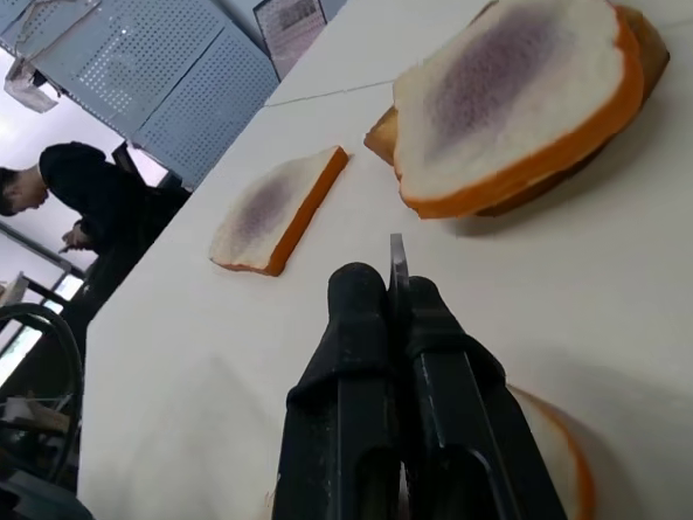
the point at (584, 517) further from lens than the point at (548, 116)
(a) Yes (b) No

b

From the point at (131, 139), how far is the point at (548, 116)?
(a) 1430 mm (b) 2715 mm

a

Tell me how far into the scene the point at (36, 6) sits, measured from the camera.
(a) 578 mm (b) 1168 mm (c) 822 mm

b

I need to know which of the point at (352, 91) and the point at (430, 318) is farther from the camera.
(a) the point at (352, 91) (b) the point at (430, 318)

a

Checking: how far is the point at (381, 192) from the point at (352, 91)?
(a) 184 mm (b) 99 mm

a

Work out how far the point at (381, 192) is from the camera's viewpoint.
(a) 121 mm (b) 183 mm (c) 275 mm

c

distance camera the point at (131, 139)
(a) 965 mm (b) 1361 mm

b

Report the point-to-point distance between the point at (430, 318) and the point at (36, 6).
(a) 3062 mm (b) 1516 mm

b

